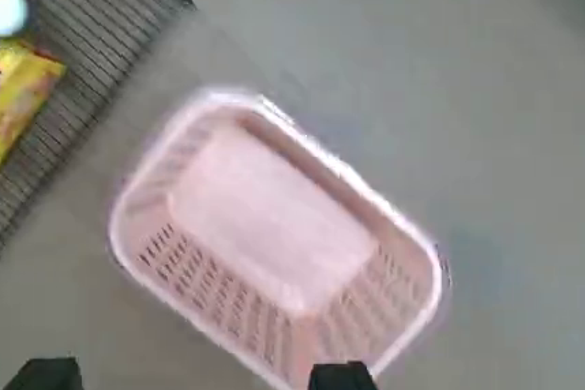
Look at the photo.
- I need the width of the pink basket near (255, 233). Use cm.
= 19.9
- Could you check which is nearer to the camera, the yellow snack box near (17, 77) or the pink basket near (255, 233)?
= yellow snack box
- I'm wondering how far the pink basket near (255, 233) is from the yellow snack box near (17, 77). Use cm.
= 31.4
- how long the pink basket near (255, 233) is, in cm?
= 28.5
